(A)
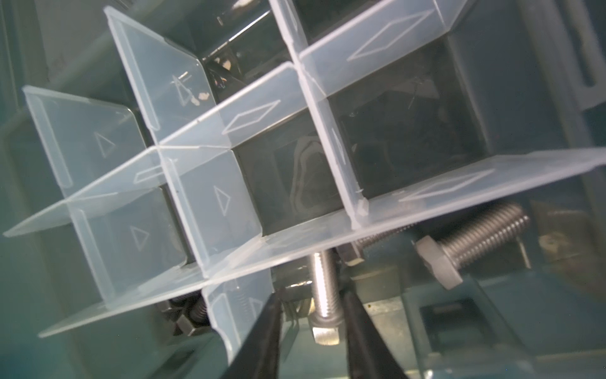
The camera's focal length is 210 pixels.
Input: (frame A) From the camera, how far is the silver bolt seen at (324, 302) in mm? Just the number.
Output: 119
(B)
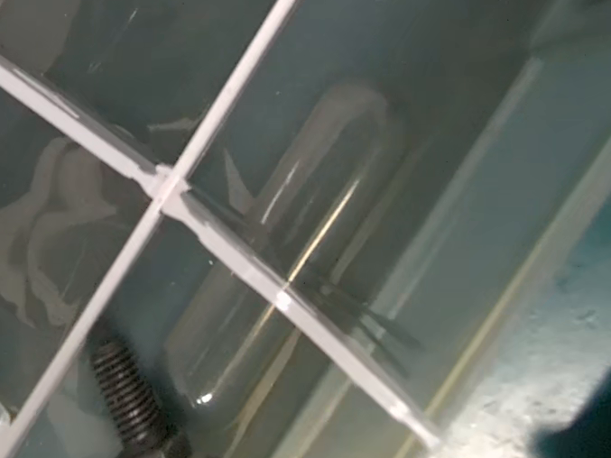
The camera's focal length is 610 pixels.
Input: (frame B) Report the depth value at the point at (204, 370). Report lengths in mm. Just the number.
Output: 160
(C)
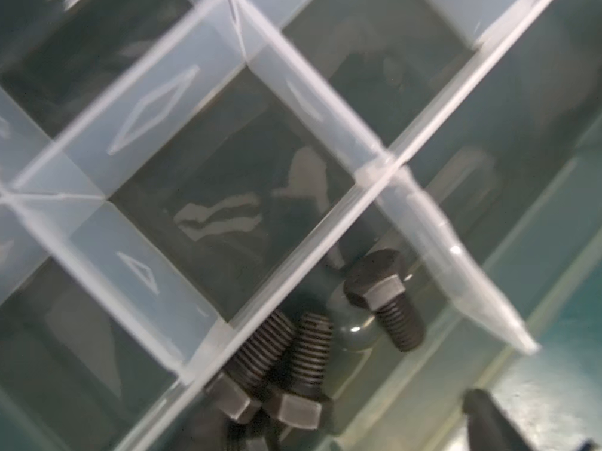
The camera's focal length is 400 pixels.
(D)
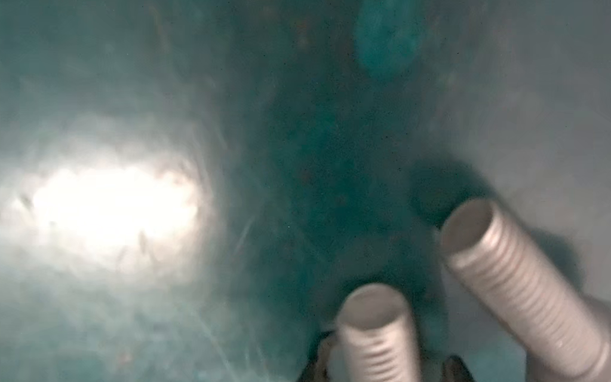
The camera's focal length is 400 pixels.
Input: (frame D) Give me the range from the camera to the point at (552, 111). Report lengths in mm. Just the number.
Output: 70
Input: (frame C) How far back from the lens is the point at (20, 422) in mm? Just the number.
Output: 156
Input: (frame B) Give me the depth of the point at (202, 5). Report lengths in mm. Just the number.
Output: 149
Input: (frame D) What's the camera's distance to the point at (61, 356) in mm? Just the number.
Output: 98
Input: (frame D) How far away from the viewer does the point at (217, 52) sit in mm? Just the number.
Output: 67
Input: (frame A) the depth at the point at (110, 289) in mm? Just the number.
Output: 120
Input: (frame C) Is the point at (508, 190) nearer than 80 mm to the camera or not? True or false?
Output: False
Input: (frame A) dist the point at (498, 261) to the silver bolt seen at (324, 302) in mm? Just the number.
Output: 98
